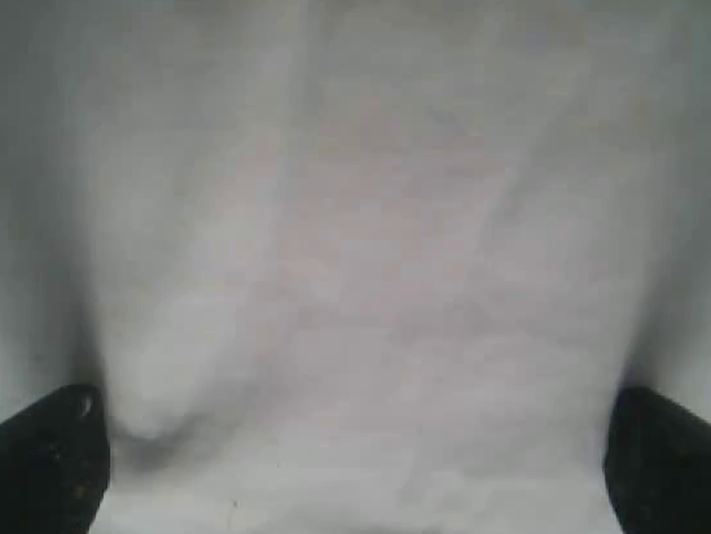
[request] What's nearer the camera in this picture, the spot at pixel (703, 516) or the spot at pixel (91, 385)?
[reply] The spot at pixel (703, 516), by the look of it.
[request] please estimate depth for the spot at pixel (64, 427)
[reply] Maybe 0.103 m.
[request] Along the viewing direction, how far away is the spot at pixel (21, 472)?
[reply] About 0.092 m.
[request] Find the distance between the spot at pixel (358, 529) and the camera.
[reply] Somewhere near 0.128 m.
